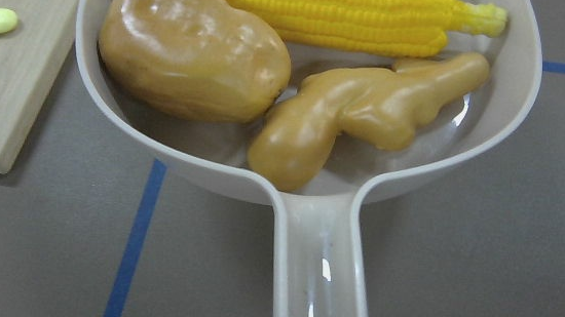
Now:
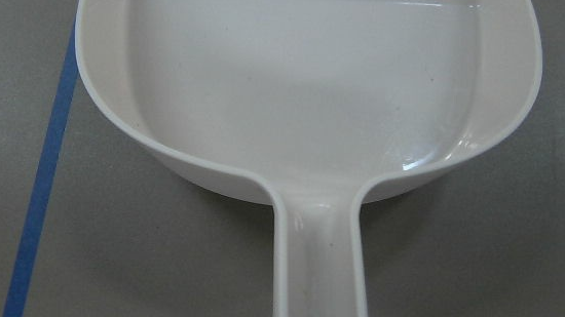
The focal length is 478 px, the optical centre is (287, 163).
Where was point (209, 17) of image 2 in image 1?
hidden
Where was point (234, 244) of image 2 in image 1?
hidden
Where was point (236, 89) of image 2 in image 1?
hidden
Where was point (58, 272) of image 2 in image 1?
[151, 288]
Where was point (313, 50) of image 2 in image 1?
hidden
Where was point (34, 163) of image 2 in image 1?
[139, 193]
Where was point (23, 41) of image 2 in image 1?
hidden
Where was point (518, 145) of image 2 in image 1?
out of view
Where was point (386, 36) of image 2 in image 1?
hidden
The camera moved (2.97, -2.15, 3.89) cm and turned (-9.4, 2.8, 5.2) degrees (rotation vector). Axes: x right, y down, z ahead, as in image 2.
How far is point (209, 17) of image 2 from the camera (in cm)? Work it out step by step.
In image 1: hidden, so can't triangulate
Depth ~ 27.0 cm
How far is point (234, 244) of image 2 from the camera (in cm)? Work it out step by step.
In image 1: hidden, so can't triangulate
Depth ~ 25.1 cm
